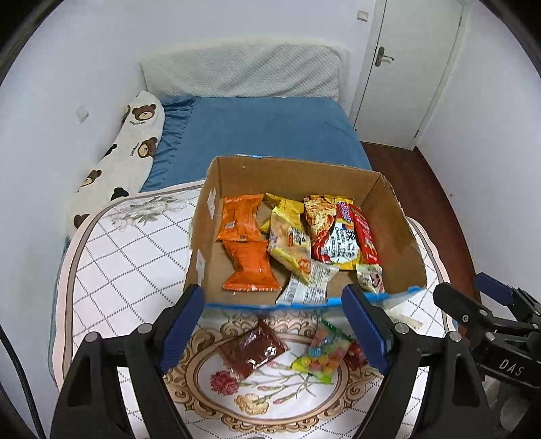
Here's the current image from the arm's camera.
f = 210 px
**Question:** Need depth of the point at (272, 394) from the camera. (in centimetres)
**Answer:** That's 22.9cm.

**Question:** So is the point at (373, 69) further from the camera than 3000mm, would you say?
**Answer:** No

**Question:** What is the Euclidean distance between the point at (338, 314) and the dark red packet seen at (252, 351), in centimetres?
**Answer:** Estimated: 13.8cm.

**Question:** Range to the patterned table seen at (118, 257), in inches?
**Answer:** Roughly 11.4in from the viewpoint.

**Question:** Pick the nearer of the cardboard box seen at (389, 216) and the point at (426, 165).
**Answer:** The cardboard box seen at (389, 216) is in front.

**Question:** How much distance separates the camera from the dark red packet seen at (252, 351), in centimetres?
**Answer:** About 25.5cm from the camera.

